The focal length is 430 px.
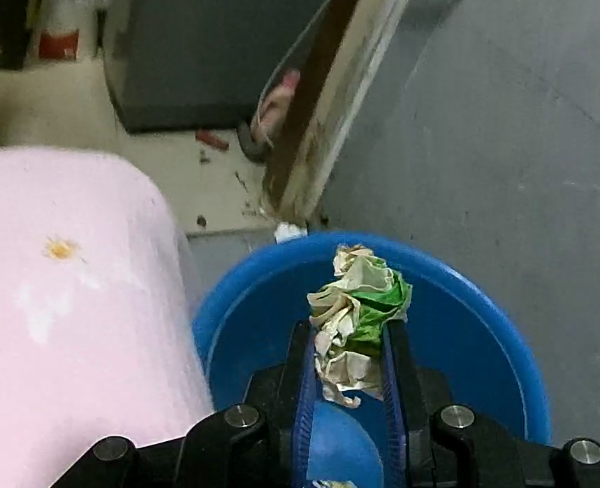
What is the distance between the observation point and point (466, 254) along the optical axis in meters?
0.720

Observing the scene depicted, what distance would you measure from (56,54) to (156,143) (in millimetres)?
604

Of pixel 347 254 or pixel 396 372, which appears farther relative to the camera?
pixel 347 254

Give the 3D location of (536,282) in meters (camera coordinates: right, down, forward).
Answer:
(0.369, 0.065, 0.598)

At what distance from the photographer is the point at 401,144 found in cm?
83.2

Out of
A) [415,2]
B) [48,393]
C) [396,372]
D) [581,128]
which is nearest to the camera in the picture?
[396,372]

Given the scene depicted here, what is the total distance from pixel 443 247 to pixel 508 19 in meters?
0.428

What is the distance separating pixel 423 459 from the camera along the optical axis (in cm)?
7.0

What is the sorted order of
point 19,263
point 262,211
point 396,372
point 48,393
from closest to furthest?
point 396,372
point 48,393
point 19,263
point 262,211

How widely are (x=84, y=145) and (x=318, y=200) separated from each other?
0.616 m

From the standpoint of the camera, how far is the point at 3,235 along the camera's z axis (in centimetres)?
15.3

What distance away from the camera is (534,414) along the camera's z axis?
275 mm

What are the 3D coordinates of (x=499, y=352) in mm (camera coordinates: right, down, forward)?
(164, 92, 324)

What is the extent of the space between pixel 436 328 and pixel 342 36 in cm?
59.1

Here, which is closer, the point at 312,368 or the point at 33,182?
the point at 312,368

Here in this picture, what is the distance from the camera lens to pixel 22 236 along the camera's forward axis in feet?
0.513

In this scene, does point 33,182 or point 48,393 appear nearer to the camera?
point 48,393

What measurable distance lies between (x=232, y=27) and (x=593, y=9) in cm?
79.8

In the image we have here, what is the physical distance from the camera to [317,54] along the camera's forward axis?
2.641 ft

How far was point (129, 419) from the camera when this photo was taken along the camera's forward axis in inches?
4.82

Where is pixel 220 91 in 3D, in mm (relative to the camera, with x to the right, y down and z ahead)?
(-217, -399, 1076)

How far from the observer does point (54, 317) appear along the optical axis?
13.7 centimetres

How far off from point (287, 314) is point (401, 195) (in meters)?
0.546
